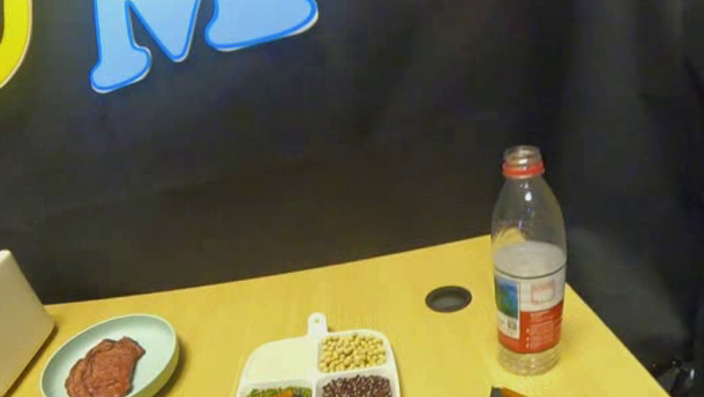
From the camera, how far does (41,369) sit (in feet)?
1.530

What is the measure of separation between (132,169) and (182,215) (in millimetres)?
103

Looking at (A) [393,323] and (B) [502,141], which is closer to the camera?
(A) [393,323]

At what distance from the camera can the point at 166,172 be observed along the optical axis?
545 mm

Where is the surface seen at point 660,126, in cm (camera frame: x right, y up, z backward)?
(39.6, 11.2, -44.9)

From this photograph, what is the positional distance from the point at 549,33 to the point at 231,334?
0.586 meters

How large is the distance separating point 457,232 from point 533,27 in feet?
1.086

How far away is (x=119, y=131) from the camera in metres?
0.525

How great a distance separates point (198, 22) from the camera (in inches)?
18.62

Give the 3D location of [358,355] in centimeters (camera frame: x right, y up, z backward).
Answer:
(0.4, -17.6, -40.1)

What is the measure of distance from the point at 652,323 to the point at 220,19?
2.591 ft

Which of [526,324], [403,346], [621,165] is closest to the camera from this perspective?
[526,324]

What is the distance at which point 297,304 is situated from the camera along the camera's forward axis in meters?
0.525

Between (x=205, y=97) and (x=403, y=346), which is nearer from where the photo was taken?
(x=403, y=346)

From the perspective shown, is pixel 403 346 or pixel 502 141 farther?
pixel 502 141

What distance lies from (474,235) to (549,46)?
31.1cm

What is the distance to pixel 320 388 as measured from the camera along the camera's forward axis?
0.368 metres

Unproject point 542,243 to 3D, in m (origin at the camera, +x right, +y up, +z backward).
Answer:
(0.134, -0.036, -0.280)

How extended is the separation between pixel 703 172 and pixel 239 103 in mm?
597

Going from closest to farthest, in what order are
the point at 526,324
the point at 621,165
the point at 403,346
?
the point at 526,324 < the point at 403,346 < the point at 621,165

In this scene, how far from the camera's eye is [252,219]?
22.41 inches

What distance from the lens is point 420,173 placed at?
547 millimetres

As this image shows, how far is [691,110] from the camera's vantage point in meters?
0.403
